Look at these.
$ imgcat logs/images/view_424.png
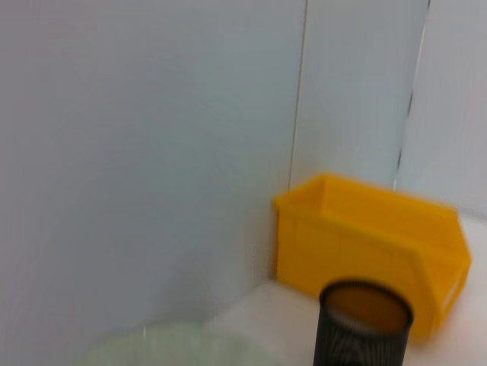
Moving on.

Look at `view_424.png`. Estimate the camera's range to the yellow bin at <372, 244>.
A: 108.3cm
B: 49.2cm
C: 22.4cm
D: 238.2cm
B
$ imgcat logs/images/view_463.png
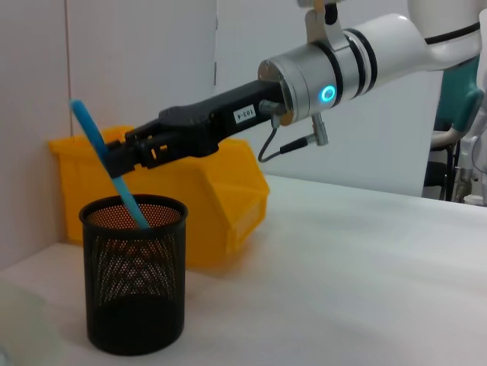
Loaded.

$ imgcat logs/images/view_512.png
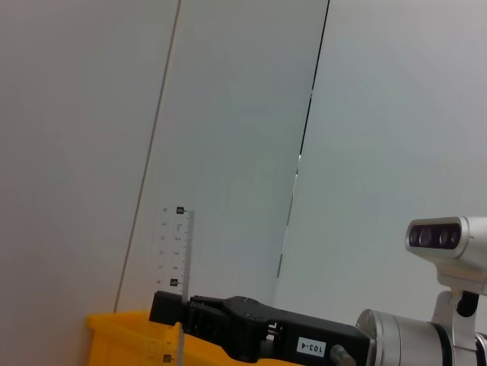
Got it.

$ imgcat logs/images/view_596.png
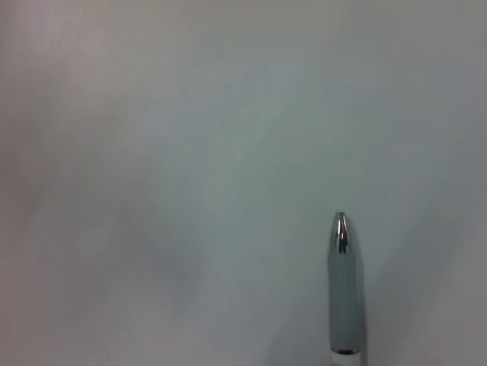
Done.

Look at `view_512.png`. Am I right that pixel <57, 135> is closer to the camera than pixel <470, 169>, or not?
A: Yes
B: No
A
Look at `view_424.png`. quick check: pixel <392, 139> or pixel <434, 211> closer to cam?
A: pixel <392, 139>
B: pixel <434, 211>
B
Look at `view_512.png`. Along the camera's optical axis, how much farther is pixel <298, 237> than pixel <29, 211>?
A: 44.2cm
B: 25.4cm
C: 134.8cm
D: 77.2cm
A
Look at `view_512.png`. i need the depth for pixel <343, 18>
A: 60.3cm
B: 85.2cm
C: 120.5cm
B
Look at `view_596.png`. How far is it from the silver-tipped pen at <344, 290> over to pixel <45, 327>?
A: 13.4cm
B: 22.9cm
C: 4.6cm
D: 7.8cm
A
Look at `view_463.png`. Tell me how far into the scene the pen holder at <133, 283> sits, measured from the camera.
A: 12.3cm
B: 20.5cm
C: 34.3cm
C
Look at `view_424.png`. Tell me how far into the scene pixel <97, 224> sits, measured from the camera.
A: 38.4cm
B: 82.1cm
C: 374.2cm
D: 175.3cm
A
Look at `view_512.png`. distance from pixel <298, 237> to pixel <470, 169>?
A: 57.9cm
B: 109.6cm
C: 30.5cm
C
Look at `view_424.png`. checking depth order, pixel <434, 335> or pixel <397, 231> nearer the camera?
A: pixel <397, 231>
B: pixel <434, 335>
B
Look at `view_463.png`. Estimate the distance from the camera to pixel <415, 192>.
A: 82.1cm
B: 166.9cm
A
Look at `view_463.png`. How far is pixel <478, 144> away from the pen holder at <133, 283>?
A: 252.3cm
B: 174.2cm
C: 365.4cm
B
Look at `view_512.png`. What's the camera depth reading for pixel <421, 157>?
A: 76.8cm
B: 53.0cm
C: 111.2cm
A
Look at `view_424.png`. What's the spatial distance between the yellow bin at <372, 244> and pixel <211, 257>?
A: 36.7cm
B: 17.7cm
B
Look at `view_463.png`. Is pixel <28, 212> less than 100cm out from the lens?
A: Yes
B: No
A
